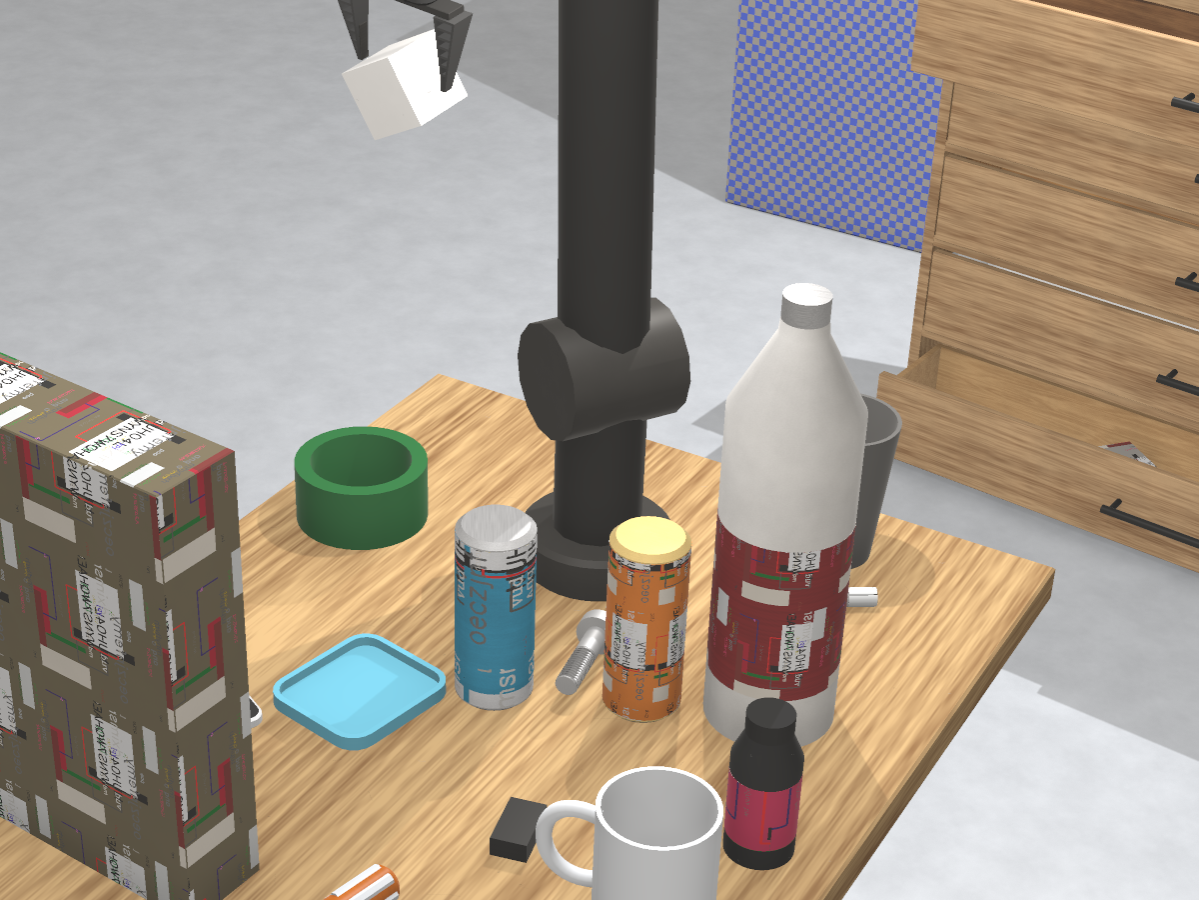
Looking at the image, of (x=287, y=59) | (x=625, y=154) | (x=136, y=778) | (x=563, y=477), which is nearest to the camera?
(x=136, y=778)

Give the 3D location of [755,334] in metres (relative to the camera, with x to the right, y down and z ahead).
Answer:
(0.236, -0.174, 3.246)

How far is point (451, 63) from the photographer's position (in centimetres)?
165.5

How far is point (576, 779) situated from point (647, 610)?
11.7cm

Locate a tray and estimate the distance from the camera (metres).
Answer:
(359, 691), 1.444 metres

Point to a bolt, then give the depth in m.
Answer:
(584, 651), 1.459 m

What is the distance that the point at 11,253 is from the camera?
339.2cm

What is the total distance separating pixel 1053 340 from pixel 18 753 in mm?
1839

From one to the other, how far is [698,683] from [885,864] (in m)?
0.847

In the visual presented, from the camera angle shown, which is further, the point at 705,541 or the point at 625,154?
the point at 705,541

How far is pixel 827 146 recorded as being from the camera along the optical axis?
3507mm

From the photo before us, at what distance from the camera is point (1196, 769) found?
7.846 ft

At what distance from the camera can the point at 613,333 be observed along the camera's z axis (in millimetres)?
1463

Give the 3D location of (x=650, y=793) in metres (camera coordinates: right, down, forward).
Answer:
(0.030, 0.201, 1.264)

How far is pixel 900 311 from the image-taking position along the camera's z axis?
3.329 m

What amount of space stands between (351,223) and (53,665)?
2.364 m

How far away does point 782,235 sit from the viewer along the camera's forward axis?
3.551 m

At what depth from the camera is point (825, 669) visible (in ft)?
4.569

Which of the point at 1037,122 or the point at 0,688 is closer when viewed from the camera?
the point at 0,688
